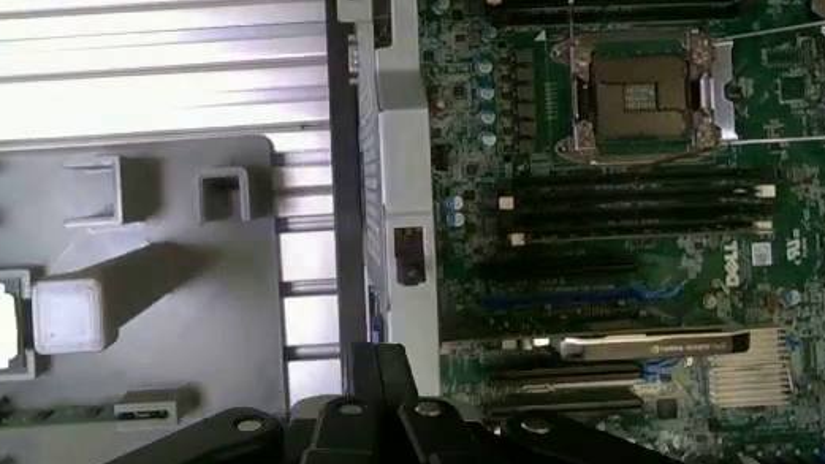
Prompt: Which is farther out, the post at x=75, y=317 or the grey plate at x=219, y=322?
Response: grey plate

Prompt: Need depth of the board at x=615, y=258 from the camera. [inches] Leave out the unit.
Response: 14.2

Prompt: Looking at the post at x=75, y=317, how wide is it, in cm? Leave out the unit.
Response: 2.7

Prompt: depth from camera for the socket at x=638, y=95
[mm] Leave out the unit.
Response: 361

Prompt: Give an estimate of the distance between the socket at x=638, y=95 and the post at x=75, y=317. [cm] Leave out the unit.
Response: 32.0

